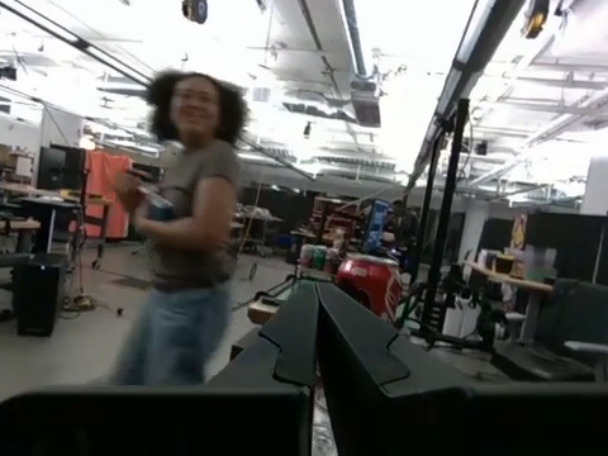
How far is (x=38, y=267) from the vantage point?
10.307ft

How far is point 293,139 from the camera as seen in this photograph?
19.116 ft

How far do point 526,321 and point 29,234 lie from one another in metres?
4.308

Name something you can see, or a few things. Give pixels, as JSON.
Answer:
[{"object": "person", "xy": [183, 241]}]

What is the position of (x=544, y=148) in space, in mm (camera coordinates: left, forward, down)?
(-2981, 5258, -986)

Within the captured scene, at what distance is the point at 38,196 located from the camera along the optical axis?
12.729 feet

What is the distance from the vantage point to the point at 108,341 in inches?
131.17

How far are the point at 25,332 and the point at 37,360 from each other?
1.755ft

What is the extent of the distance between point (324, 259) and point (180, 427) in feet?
7.487

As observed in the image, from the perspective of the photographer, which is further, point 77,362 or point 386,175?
point 386,175

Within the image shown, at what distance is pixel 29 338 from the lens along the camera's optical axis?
3.075 meters

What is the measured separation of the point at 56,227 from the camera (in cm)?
405.2

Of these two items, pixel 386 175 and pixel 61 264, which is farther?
pixel 386 175

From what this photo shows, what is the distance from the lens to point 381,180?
223.56 inches

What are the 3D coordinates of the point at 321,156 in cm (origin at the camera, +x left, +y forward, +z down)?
(-23.1, 577.0, -99.9)

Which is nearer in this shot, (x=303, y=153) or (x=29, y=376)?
(x=29, y=376)

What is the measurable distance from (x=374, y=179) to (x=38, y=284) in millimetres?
4165

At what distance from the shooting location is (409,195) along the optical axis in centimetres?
557.7
